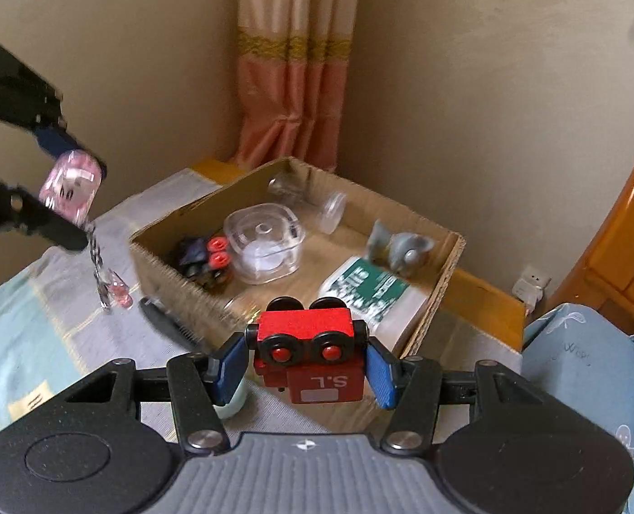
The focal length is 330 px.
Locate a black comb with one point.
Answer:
[168,322]

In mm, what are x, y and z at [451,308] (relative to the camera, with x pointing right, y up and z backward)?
(161, -62, -381)

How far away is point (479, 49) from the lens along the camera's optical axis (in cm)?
63.5

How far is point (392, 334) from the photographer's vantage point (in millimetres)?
268

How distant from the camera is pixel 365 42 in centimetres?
79.1

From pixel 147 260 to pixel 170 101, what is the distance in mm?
514

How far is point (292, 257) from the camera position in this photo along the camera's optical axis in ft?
1.19

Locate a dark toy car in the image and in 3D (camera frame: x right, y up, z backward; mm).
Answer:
(204,259), at (-109, -2, -315)

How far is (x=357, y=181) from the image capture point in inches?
41.11

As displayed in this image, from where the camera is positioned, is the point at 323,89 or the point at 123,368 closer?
the point at 123,368

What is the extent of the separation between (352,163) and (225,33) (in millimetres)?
556

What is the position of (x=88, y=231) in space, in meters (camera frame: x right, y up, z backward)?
(-0.118, 0.014, -0.146)

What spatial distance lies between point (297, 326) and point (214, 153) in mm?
770

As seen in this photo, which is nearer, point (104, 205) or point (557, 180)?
point (104, 205)

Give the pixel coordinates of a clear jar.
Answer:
(333,211)

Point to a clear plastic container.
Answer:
(265,243)

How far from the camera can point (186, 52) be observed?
57.1 centimetres

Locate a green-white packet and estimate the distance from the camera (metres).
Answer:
[372,292], 0.291 metres

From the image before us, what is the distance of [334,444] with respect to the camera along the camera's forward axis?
0.179ft

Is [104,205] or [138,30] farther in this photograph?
[104,205]

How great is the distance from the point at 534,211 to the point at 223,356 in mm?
898

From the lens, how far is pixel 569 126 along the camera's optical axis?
590 mm

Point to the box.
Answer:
(435,265)
